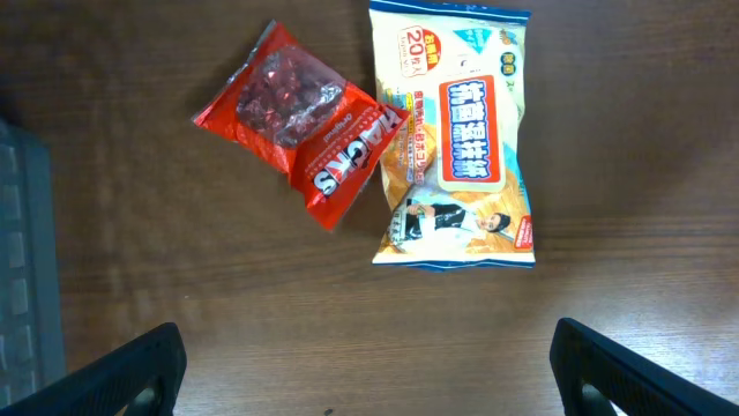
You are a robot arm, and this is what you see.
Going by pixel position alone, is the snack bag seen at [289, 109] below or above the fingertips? above
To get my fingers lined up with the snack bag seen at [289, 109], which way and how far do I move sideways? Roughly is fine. 6 centimeters left
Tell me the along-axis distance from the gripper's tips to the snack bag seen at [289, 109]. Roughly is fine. 23 centimeters
